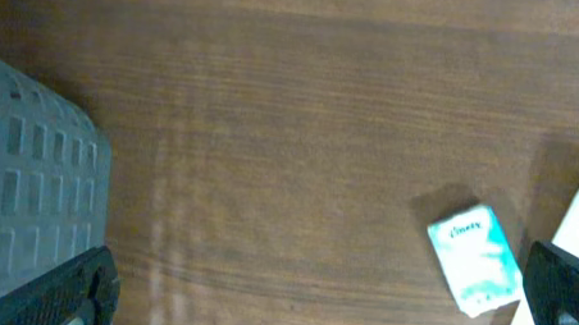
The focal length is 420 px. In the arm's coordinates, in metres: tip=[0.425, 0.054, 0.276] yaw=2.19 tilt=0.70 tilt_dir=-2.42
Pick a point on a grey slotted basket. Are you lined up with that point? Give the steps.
Grey slotted basket: pixel (10, 149)
Spot straight below the gripper: (349, 234)
Error right in the picture ≈ -0.208 m
Error up in the picture ≈ 0.053 m
Picture right, in the arm's axes = (cos(yaw), sin(yaw)) = (cos(2.19), sin(2.19)) = (-0.580, 0.814)
Picture up, in the arm's axes = (-sin(yaw), cos(yaw)) = (-0.814, -0.580)
Move = error right × picture right + error up × picture up = -0.208 × (-0.580, 0.814) + 0.053 × (-0.814, -0.580) = (0.077, -0.200) m
Goal = tip + move = (0.425, 0.054) + (0.077, -0.200) = (0.502, -0.146) m
Length of the move = √(0.077² + (-0.200)²) = 0.214 m
Lined up (within 0.02 m)? 0.214 ≥ 0.02, so no
